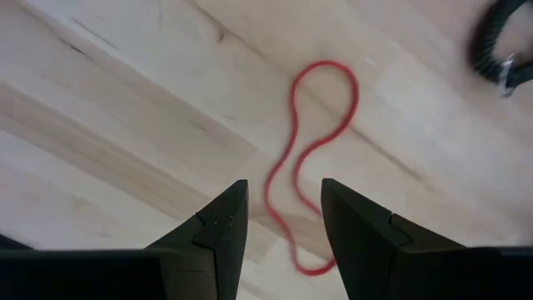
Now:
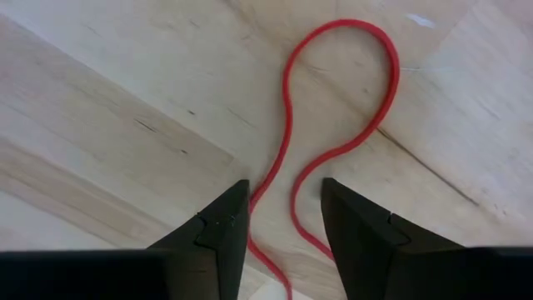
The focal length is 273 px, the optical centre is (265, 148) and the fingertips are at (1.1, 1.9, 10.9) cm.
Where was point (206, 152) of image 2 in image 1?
[239, 144]
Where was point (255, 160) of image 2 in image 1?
[271, 149]
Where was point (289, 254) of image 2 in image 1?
[293, 216]
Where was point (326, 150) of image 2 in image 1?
[316, 141]
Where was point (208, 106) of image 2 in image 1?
[242, 113]
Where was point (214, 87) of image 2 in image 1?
[246, 102]
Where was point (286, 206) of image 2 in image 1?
[291, 181]
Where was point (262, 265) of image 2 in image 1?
[274, 226]
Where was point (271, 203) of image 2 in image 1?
[282, 179]
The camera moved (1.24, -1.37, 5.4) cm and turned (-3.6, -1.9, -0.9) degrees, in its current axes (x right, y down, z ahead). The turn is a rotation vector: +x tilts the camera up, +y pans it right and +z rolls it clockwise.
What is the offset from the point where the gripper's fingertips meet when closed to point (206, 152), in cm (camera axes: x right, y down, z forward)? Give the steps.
Same point in image 1: (239, 144)
Lens distortion: small
Corrected for the turn = (239, 144) rotated by (3.6, 1.9, 0.9) degrees = (248, 126)
Disparity in x = 248 − 206 = 42 px
Pixels from centre = 248 − 265 = -17 px
Depth = (focal length × move right − pixels from centre × move ahead) / disparity = (273 × 1.24 − (-17) × 5.4) / 42 = (338.52 − (-91.8)) / 42 = 430.32 / 42 = 10.2 cm
Right of the camera = (x − centre x) × depth / focal length = (206 − 265) × 10.2 / 273 = -2.2 cm
Down from the camera = (y − centre y) × depth / focal length = (152 − 148) × 10.2 / 273 = 0.1 cm
From the fingertips = (right, down, depth) − fingertips = (-2.2, 0.1, 10.2) − (1.1, 1.9, 10.9) = (-3.3, -1.8, -0.7) cm
Would the fingertips close on that exact spot? no
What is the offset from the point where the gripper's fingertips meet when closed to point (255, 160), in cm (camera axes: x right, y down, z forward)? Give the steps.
Same point in image 1: (271, 149)
Lens distortion: small
Corrected for the turn = (271, 149) rotated by (3.6, 1.9, 0.9) degrees = (280, 132)
Disparity in y = 132 − 160 = -28 px
Pixels from centre = 132 − 148 = -16 px
Depth = (focal length × move down − pixels from centre × move ahead) / disparity = (273 × (-1.37) − (-16) × 5.4) / (-28) = (-374.01 − (-86.4)) / (-28) = -287.61 / (-28) = 10.3 cm
Right of the camera = (x − centre x) × depth / focal length = (255 − 265) × 10.3 / 273 = -0.4 cm
Down from the camera = (y − centre y) × depth / focal length = (160 − 148) × 10.3 / 273 = 0.5 cm
From the fingertips = (right, down, depth) − fingertips = (-0.4, 0.5, 10.3) − (1.1, 1.9, 10.9) = (-1.5, -1.4, -0.6) cm
Would the fingertips close on that exact spot? maybe
